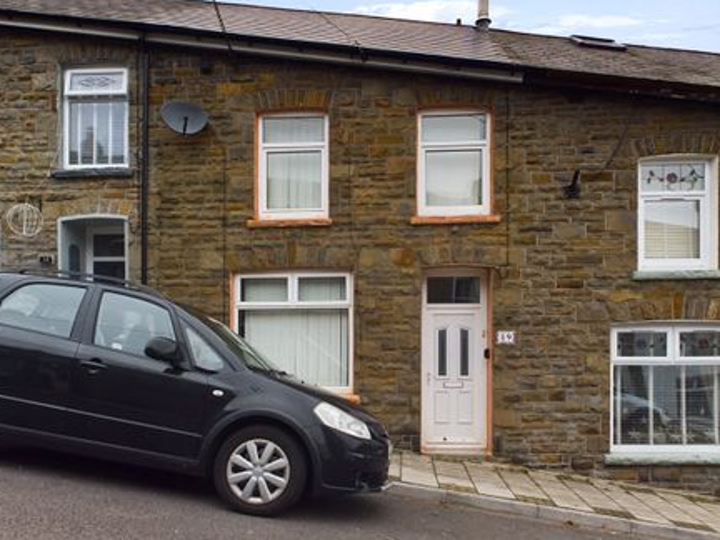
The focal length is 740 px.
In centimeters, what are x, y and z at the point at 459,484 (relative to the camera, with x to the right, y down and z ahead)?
(109, 236, 818)

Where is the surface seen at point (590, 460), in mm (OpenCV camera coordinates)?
(3074, 2539, 9873)

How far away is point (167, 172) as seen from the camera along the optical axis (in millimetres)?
10366

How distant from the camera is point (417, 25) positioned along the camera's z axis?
13162mm

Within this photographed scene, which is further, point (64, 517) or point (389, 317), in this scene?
point (389, 317)

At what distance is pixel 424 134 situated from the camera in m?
10.3

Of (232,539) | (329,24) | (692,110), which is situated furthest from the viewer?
(329,24)

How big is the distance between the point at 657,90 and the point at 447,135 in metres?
2.79

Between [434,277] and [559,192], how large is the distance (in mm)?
2043

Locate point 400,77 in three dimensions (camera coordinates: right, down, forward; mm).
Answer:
(560, -2645, 10138)

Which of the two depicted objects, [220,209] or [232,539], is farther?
[220,209]

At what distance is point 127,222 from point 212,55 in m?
2.63

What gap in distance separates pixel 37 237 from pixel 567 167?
7420 mm

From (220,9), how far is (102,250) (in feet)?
15.8

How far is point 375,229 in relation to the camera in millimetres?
10110

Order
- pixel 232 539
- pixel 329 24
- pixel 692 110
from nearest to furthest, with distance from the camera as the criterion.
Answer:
pixel 232 539, pixel 692 110, pixel 329 24

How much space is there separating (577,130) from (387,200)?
108 inches

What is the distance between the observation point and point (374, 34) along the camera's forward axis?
11535 mm

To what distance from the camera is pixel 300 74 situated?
10.3 meters

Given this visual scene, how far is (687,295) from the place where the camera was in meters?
9.86

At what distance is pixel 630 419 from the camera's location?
10.1m

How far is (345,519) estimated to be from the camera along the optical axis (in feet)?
20.6

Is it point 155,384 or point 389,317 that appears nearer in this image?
point 155,384
